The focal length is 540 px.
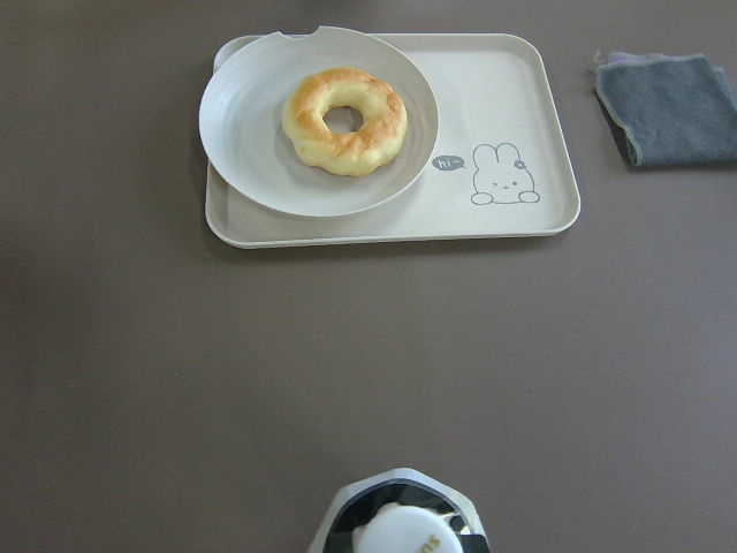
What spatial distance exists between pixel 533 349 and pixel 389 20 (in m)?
0.352

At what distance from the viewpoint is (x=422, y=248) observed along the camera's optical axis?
0.433 meters

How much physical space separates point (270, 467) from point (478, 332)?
0.586 feet

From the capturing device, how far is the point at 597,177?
47.1 centimetres

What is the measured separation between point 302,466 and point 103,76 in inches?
15.17

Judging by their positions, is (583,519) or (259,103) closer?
(583,519)

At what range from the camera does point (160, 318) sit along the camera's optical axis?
1.298ft

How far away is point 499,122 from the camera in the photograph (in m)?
0.487

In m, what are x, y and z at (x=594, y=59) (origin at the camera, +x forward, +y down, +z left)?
(0.529, -0.218, -0.223)

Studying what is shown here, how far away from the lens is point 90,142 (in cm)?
45.4

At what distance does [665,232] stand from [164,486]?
1.427 ft

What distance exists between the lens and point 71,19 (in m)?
0.508

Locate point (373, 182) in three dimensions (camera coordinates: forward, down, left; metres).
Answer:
(0.447, -0.081, -0.004)

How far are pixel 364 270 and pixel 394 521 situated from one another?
0.271m

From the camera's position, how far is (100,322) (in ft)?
1.285

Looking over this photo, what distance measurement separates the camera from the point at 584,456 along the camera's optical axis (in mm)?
374

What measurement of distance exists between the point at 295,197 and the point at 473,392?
0.682 feet

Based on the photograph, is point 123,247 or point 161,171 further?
point 161,171

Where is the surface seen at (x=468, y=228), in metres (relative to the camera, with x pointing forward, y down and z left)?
(0.441, -0.042, -0.081)

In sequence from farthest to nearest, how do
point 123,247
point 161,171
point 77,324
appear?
point 161,171, point 123,247, point 77,324

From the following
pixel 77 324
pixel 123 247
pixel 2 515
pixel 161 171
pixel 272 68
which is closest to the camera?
pixel 2 515

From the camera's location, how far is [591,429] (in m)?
0.382

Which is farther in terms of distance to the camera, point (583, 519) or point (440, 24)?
point (440, 24)
